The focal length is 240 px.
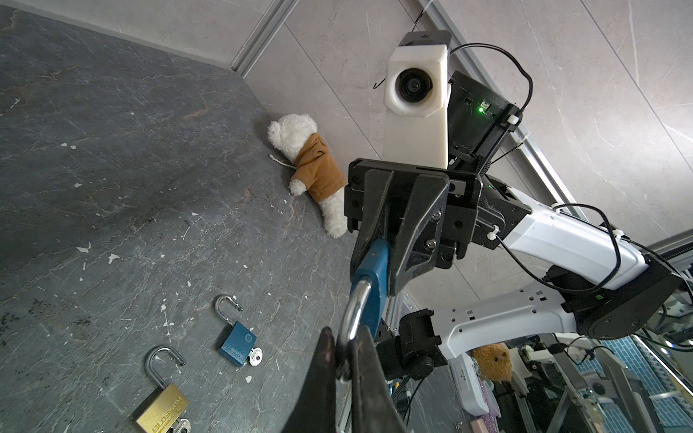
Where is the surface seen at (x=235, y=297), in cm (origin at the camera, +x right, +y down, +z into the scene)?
(-15.8, 12.2, 34.4)

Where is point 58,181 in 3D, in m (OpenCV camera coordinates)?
(-0.312, -0.024, 0.262)

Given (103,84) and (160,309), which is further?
(103,84)

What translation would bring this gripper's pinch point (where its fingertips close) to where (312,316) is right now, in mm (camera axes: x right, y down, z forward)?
(-60, 136, 340)

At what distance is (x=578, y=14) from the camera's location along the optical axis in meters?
0.49

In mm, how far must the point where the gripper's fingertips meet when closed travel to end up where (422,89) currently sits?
131

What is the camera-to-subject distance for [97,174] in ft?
0.96

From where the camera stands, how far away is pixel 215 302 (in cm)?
32.0

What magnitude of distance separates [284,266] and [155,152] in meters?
0.26

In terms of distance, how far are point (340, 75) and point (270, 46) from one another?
9.07 inches

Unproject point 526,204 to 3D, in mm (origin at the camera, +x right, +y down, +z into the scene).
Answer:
(211, -1, 283)

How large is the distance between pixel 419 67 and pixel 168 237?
34.8 centimetres

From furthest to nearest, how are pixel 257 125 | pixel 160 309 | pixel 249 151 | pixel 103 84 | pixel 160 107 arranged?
pixel 257 125 > pixel 249 151 > pixel 160 107 > pixel 103 84 > pixel 160 309

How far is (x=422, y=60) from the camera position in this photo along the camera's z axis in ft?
0.43

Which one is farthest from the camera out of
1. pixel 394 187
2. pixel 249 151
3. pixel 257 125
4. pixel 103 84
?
pixel 257 125

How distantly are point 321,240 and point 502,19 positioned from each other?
2.007 feet

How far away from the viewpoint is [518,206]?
0.27 m

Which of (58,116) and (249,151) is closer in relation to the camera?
(58,116)

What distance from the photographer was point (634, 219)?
1.821ft

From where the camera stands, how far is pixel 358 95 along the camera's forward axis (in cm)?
67.4

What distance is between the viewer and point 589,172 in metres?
0.56

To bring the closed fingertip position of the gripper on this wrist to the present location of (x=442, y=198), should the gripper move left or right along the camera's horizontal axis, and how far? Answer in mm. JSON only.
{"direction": "right", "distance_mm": 63}

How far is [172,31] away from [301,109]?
0.33 m

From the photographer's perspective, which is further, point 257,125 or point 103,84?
point 257,125

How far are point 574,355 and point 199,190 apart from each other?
987 mm

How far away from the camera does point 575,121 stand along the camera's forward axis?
540 millimetres

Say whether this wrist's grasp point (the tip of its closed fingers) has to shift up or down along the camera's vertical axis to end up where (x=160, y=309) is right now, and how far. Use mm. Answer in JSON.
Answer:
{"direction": "down", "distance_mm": 58}
